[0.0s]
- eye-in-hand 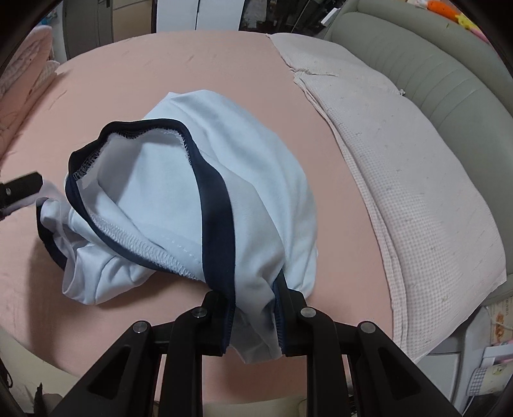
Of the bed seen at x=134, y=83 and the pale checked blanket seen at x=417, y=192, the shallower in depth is the pale checked blanket.
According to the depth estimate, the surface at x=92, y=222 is 12.4 cm from the camera.
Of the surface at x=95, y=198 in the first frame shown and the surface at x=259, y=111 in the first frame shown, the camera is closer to the surface at x=95, y=198 in the first frame shown.
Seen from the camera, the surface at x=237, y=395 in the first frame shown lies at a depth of 14.5 cm.
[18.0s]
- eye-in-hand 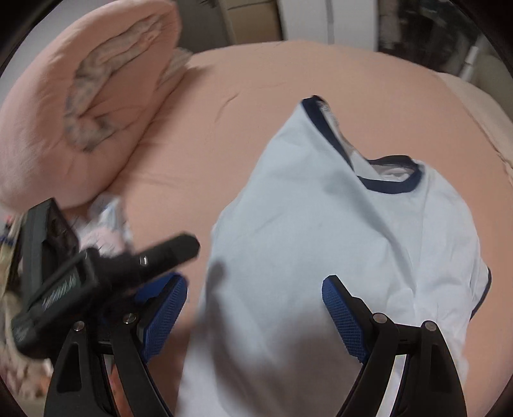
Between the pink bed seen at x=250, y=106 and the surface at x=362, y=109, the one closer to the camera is the surface at x=362, y=109.
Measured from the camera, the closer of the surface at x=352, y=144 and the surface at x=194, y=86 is the surface at x=352, y=144.
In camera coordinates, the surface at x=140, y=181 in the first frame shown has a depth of 15.9 cm.
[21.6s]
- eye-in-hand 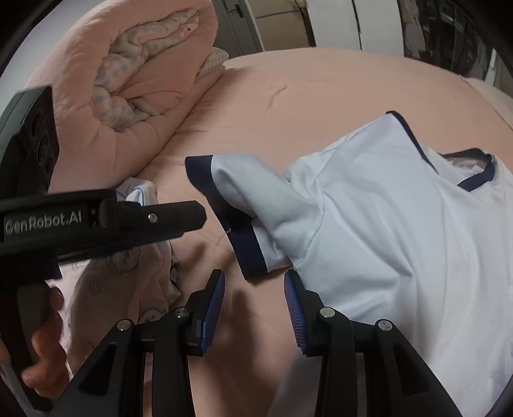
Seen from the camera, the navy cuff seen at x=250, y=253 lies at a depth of 13.5 cm.
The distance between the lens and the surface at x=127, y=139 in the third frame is 24.1 cm.
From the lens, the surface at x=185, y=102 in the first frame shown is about 19.0 cm away.
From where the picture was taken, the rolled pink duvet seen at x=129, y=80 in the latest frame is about 24.6 cm away.
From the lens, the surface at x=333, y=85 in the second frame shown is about 34.8 cm away.
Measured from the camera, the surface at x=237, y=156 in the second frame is 27.6 cm away.
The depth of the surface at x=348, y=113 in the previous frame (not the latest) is 28.9 cm.
